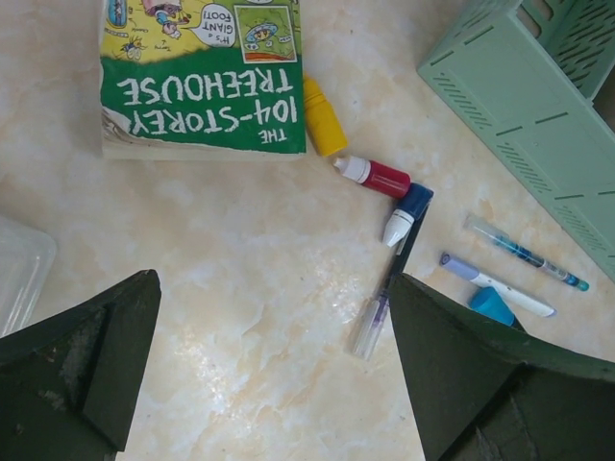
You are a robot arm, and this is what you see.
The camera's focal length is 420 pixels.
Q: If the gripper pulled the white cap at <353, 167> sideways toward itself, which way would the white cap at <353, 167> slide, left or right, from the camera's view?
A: Left
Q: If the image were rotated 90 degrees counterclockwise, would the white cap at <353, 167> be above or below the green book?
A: Above
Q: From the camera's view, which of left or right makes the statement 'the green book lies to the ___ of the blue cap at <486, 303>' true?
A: Left
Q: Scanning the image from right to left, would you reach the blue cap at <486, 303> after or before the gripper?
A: Before
